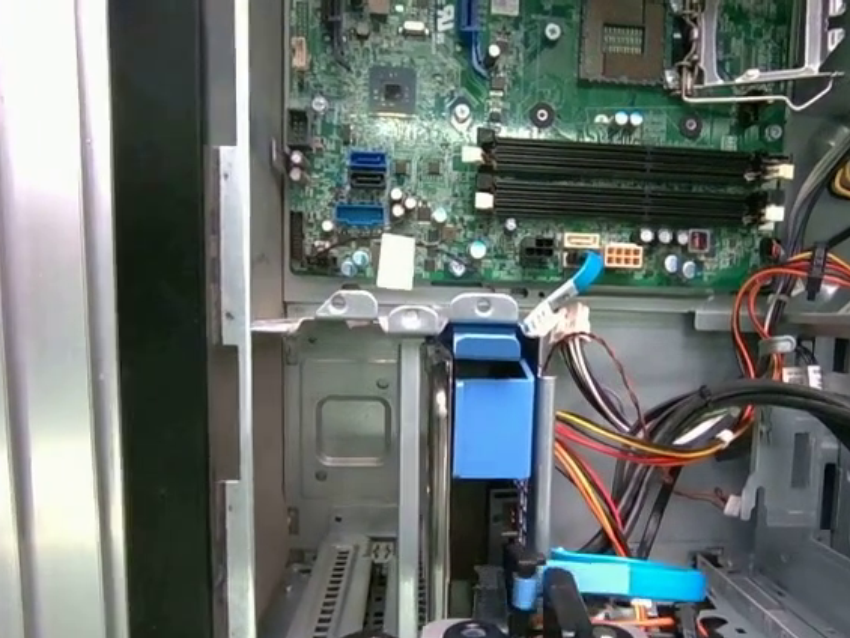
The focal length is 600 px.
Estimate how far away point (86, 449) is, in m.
0.301
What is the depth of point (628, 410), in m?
0.318
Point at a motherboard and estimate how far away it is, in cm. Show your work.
Location: (489, 142)
Endpoints: (286, 139), (781, 146)
Size in pixels = √((781 - 286)² + (146 - 139)²) = 495 px
Physical size ≈ 24.6 cm
Distance = focal length · physical size / size in pixels = 600 · 24.6 / 495 = 29.8 cm
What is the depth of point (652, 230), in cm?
29.4
